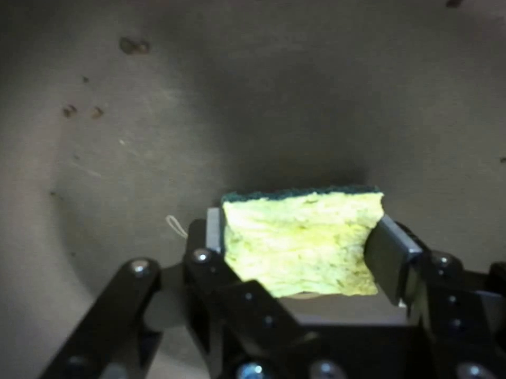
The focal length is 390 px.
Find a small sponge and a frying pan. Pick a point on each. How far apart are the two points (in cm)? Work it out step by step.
Small sponge: pixel (296, 231), depth ≈ 15.4 cm
Frying pan: pixel (284, 92), depth ≈ 14.3 cm
Offset across the image ≈ 5.3 cm
Depth offset = 15.4 - 14.3 = 1.1 cm
Total distance = √(offset across the image² + depth offset²) = √(5.3² + 1.1²) = 5.4 cm
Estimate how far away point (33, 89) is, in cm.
15.0
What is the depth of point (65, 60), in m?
0.143
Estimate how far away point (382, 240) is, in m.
0.148
